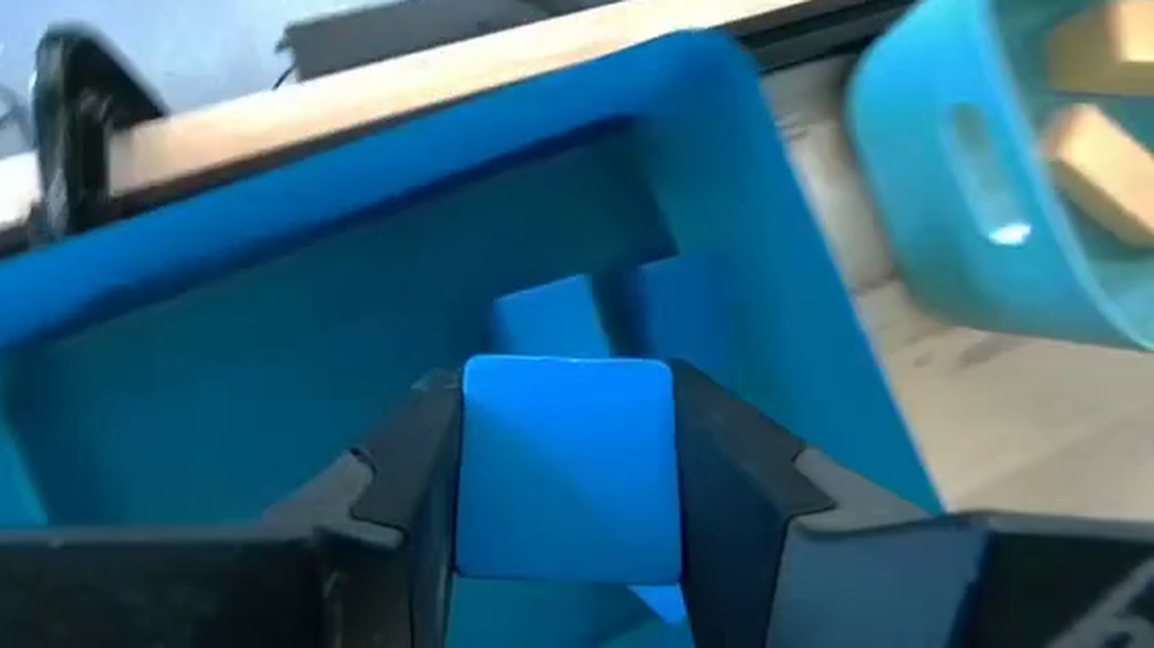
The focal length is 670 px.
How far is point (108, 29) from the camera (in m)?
1.032
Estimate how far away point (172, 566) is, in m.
0.034
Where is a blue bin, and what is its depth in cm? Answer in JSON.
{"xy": [1010, 263], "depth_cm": 21.2}
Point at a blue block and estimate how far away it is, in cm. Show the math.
Pixel: (568, 516)
Opposite edges: (567, 581), (574, 360)
Size in pixels = √((574 - 567)² + (581 - 360)²) = 221 px
Actual size ≈ 2.9 cm
Distance = focal length × actual size / size in pixels = 670 × 2.9 / 221 = 8.8 cm
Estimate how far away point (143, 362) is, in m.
0.217
